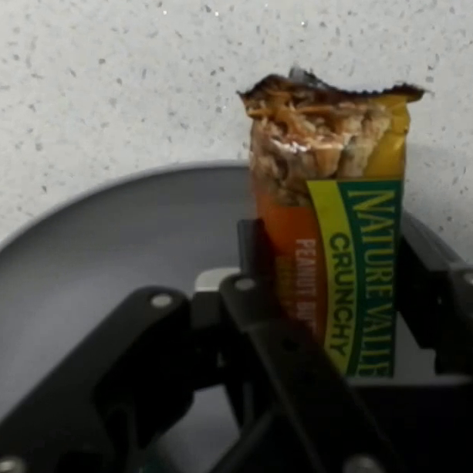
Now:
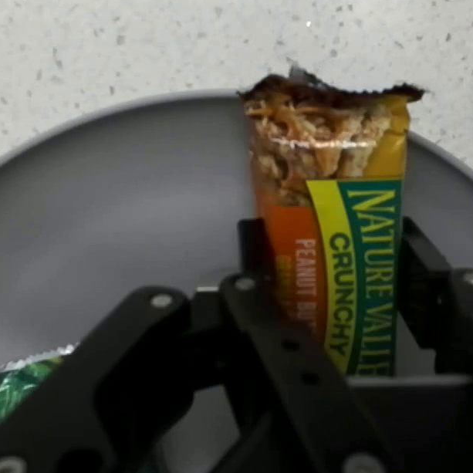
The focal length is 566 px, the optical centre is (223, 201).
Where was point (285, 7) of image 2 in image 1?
[161, 79]
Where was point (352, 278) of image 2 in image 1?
moved
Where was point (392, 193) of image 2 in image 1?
moved
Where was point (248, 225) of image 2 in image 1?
on the gripper
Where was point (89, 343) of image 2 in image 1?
on the gripper
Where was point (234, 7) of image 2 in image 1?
[117, 91]
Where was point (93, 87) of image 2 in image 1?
[21, 187]
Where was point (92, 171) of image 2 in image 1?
[39, 255]
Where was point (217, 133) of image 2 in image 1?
[132, 199]
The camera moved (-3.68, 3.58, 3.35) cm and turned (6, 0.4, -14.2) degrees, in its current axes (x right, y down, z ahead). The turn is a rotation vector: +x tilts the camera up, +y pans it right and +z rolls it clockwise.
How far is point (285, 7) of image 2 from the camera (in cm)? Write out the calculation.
In image 1: (161, 79)
Lens distortion: small
With the camera's turn undone = (161, 79) rotated by (-6, -0.4, 14.2) degrees = (182, 128)
Shift in y = 128 - 7 = 121 px
Pixels from centre = 128 - 201 = -73 px
Depth = (focal length * move down - pixels from centre * move ahead) / shift = (566 * 3.58 - (-73) * 3.35) / 121 = (2026.28 - (-244.55)) / 121 = 2270.83 / 121 = 18.8 cm
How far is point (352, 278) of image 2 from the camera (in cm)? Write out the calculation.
In image 1: it moved, so can't triangulate
Depth by eye ≈ 16.0 cm
